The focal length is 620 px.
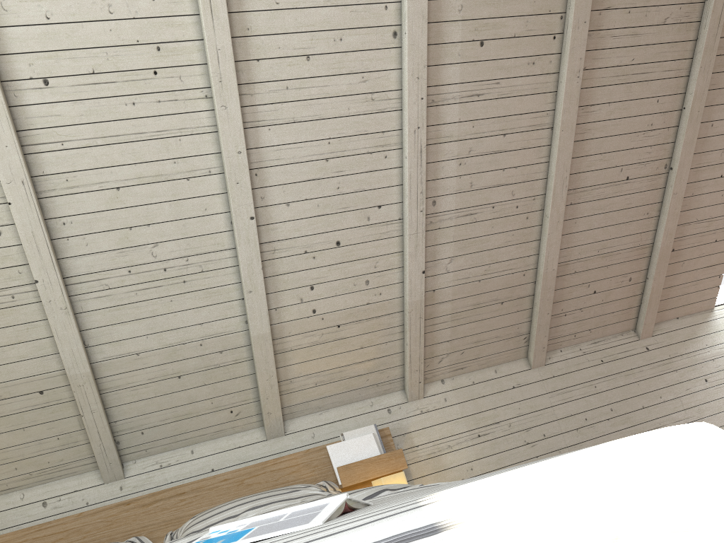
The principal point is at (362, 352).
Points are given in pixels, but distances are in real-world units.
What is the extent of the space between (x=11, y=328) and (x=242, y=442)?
0.89 metres

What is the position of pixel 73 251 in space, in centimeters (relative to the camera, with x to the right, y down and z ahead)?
(-86, -30, 186)

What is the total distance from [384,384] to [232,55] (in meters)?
1.34

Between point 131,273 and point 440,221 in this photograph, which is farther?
point 440,221

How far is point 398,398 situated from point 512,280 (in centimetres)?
67

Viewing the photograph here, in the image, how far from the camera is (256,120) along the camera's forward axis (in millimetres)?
1876

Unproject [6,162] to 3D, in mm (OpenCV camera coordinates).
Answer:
(-948, -504, 1656)

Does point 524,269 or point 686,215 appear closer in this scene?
point 524,269

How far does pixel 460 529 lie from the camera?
53cm

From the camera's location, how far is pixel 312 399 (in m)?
2.45

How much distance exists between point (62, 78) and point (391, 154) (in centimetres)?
99

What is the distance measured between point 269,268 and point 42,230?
0.69 metres

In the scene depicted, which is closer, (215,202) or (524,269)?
(215,202)

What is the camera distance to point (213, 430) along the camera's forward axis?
2.35 meters

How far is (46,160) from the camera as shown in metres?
1.72

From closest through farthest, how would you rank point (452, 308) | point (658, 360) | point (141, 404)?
point (141, 404) < point (452, 308) < point (658, 360)

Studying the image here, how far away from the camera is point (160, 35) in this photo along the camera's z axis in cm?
168

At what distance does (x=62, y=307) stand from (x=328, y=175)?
93 centimetres

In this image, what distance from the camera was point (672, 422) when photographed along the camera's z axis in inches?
112

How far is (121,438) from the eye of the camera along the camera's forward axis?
2.22m

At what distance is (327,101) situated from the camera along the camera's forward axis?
75.8 inches

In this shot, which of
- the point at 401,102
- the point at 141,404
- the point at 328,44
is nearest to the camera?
the point at 328,44

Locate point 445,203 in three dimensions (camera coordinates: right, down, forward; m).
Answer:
(0.30, -0.54, 2.25)
